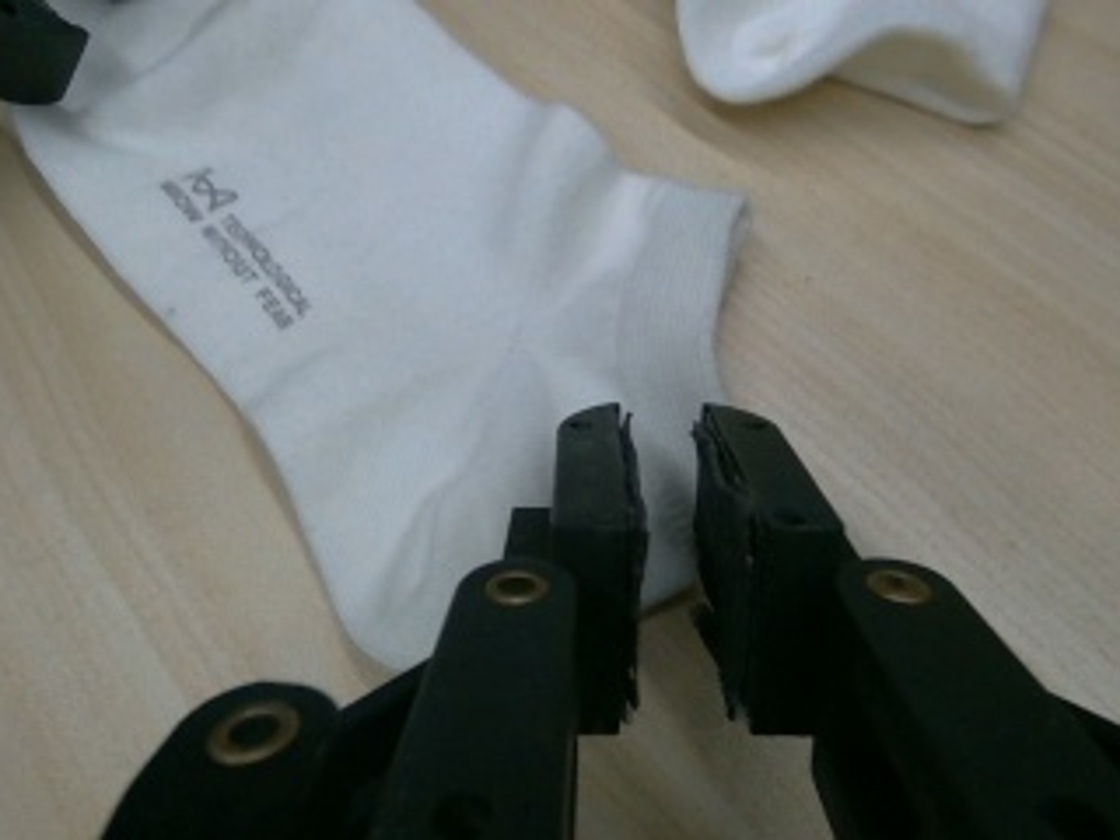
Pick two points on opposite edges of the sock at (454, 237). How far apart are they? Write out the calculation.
True span ≈ 8.2 cm
Edges: (225, 392), (599, 140)
Span in the image = √((599 - 225)² + (392 - 140)²) = 451 px
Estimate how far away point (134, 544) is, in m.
0.121
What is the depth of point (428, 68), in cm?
15.6
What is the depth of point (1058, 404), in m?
0.125
